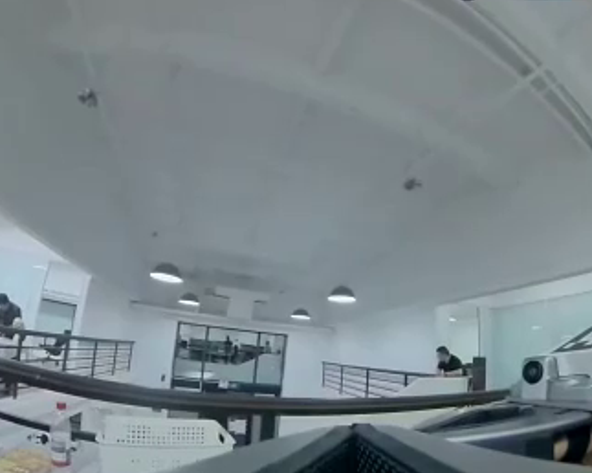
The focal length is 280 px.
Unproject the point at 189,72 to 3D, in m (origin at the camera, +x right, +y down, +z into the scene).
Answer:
(-1.097, -1.669, 2.656)

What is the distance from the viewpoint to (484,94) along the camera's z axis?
2224 mm

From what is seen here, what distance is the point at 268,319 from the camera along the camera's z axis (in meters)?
6.999

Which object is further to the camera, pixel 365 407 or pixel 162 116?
pixel 162 116

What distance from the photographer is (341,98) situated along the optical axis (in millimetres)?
2567

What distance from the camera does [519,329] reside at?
388.9 cm

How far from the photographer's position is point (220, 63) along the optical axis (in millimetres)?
2461

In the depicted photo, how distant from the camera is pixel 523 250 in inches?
107.78

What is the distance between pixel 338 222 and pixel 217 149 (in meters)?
2.393

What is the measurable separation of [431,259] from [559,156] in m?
2.456

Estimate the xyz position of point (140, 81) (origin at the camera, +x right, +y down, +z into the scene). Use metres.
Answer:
(-1.687, -1.684, 2.740)

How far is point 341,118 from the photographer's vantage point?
296.6 cm

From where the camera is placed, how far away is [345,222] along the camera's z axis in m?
4.950

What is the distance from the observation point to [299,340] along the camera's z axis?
6872 mm

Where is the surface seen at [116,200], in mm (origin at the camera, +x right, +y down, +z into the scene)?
(-3162, -700, 4641)

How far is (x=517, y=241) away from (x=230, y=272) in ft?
21.781

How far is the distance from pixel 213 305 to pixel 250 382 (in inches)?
88.16

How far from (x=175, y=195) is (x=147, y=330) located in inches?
167.64

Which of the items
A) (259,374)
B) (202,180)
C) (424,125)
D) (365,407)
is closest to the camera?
(365,407)

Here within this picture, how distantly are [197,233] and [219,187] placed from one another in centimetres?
178.2

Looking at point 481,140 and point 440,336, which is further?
point 440,336

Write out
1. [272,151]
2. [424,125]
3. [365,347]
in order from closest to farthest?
[424,125] → [272,151] → [365,347]
